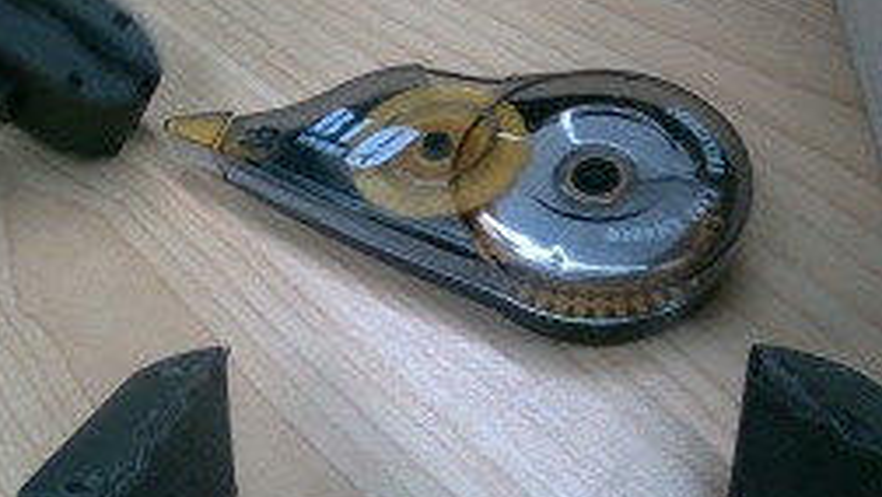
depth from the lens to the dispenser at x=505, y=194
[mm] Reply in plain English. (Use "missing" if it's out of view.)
Around 122 millimeters.
